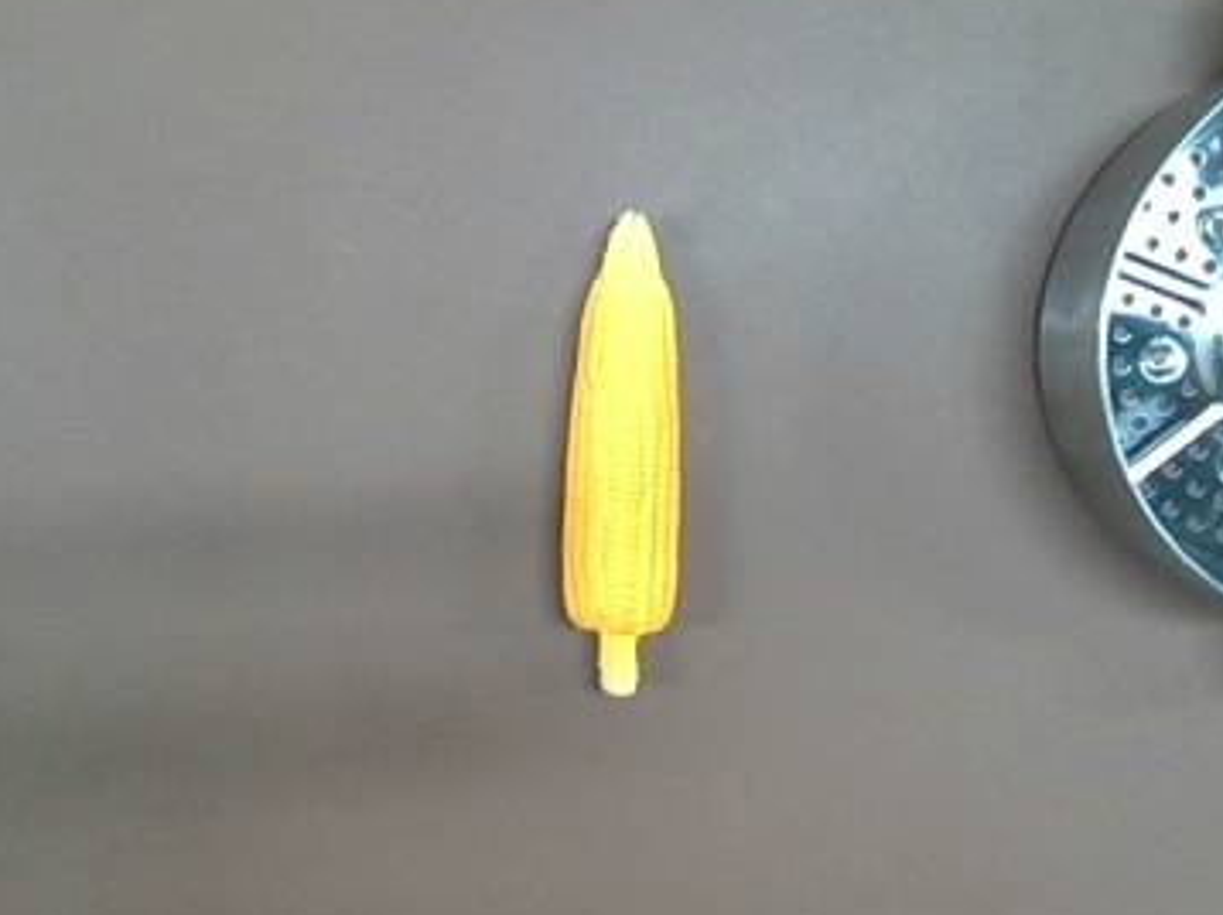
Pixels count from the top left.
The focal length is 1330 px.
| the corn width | 0.046 meters |
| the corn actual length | 0.208 meters |
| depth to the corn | 0.557 meters |
